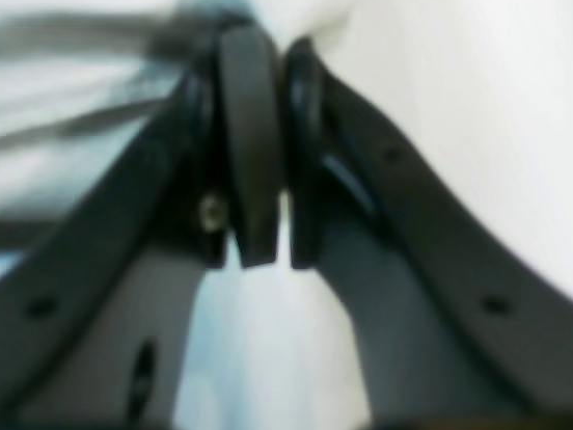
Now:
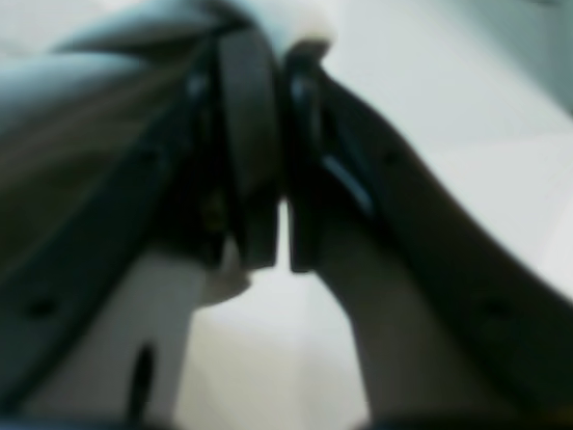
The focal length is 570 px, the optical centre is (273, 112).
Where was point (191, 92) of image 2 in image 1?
on the gripper
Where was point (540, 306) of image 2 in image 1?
on the gripper
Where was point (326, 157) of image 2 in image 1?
on the gripper
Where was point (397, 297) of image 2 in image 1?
on the gripper
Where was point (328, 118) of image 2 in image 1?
on the gripper
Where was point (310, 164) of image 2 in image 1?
on the gripper
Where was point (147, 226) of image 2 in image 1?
on the gripper
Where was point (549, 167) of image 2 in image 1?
out of view
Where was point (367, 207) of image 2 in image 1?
on the gripper
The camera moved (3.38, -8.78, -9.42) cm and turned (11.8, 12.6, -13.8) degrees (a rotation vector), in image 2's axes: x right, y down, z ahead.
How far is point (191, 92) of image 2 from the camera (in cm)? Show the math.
In image 1: it moves with the camera, so can't triangulate
Estimated depth ≈ 9.9 cm
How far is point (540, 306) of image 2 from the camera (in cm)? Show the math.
In image 1: it moves with the camera, so can't triangulate
Estimated depth ≈ 5.9 cm
